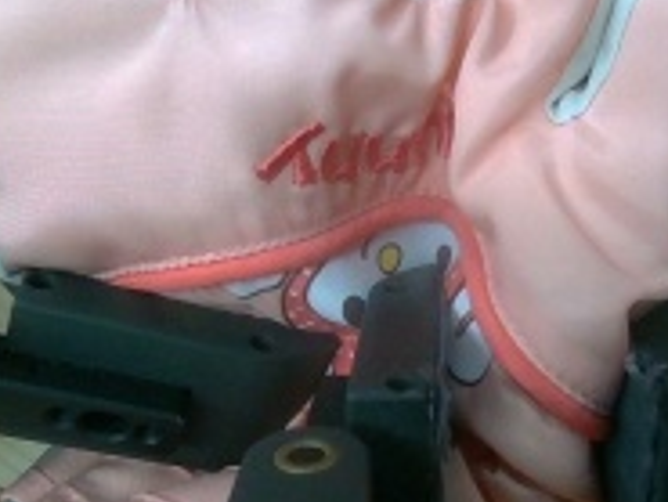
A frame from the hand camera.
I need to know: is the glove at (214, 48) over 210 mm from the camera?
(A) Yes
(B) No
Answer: B
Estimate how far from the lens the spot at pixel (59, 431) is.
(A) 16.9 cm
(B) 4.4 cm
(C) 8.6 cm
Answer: C
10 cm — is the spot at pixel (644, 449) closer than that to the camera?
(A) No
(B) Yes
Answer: B
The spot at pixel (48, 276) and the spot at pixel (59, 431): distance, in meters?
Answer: 0.018 m.
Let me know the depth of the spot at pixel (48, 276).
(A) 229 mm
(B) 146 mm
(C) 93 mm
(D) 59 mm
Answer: C
